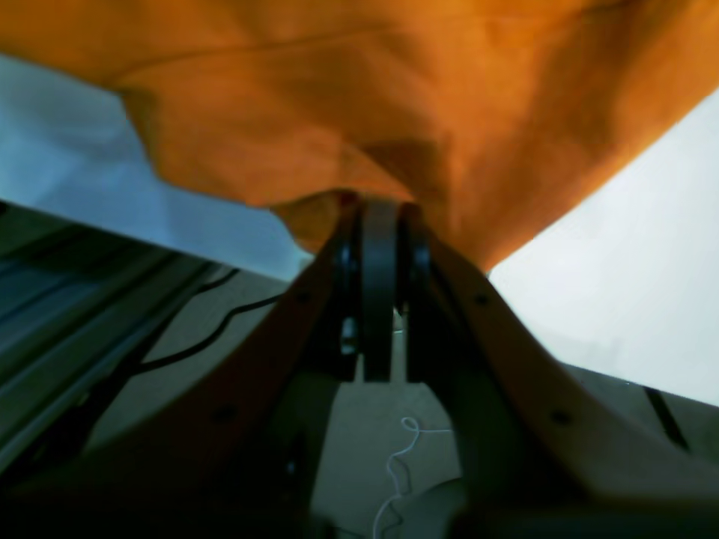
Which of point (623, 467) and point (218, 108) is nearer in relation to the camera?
point (623, 467)

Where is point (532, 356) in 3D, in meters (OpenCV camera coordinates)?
(0.029, 0.015, 0.066)

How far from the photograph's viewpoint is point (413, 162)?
14.1cm

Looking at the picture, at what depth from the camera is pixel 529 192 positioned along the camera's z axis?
0.139 metres

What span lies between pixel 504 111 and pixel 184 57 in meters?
0.107

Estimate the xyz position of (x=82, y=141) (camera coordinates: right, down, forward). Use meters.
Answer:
(-0.099, -0.046, 0.155)

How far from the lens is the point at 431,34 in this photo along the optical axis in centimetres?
12.3

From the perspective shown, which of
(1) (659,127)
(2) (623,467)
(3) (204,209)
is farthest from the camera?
(3) (204,209)

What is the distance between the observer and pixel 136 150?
0.502 feet

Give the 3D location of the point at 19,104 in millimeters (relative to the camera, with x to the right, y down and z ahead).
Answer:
(-118, -58, 152)

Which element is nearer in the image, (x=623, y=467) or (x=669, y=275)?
(x=623, y=467)

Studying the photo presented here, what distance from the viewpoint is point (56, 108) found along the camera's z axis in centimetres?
15.1

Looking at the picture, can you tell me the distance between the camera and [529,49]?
0.125 metres

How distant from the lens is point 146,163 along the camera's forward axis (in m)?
0.154

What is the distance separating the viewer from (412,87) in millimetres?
131

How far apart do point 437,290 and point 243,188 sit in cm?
8.9

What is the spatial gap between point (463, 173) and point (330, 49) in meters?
0.059

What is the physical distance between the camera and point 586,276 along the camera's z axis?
14.7 centimetres

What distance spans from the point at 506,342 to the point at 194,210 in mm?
132

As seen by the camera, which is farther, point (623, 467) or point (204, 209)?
point (204, 209)

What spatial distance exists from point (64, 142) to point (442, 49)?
137 millimetres

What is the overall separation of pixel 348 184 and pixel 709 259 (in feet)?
0.430

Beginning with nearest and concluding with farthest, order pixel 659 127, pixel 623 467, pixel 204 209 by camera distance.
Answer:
pixel 623 467 → pixel 659 127 → pixel 204 209
